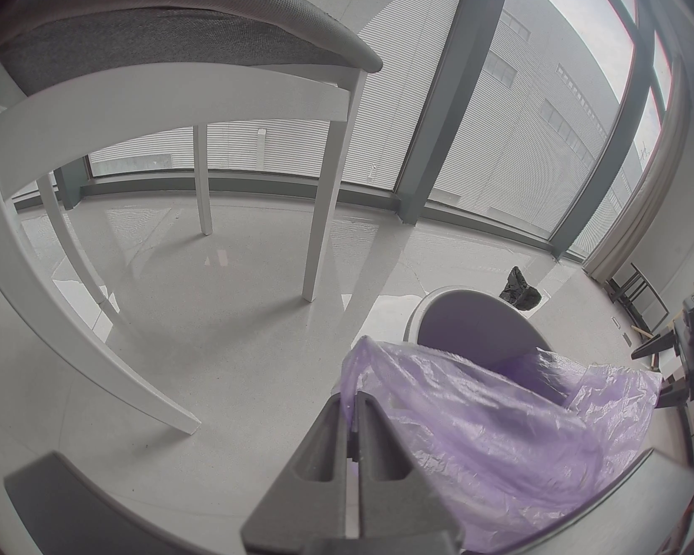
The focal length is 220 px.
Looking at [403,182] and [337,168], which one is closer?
[337,168]

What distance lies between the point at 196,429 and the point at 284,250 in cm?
45.8

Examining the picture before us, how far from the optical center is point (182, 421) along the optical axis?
20.1 cm

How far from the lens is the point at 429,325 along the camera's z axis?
21.6cm

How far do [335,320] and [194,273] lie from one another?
1.145ft

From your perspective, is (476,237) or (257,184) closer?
(257,184)

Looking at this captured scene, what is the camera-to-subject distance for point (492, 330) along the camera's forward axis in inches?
8.90

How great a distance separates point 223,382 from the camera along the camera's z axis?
1.000ft

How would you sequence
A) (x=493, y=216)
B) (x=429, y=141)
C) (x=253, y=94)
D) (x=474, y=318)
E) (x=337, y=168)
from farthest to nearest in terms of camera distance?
(x=493, y=216)
(x=429, y=141)
(x=337, y=168)
(x=474, y=318)
(x=253, y=94)

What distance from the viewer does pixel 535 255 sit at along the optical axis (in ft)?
3.68

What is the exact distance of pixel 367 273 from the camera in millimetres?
592

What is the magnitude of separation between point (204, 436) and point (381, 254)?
2.047 feet

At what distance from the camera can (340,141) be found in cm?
25.9

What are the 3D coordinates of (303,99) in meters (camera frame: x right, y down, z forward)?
(-0.039, -0.160, 0.160)

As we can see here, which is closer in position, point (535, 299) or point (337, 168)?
point (337, 168)

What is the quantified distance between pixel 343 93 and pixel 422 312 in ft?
0.82

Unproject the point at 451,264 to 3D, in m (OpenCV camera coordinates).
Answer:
(0.376, -0.048, 0.737)

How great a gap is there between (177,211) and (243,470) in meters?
0.74

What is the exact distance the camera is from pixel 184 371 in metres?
0.29

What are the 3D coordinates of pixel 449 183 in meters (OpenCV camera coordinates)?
(0.491, -0.450, 0.932)

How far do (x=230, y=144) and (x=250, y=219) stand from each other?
347 millimetres

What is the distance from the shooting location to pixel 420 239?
0.81 m

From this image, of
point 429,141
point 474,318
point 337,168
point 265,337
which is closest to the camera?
point 474,318
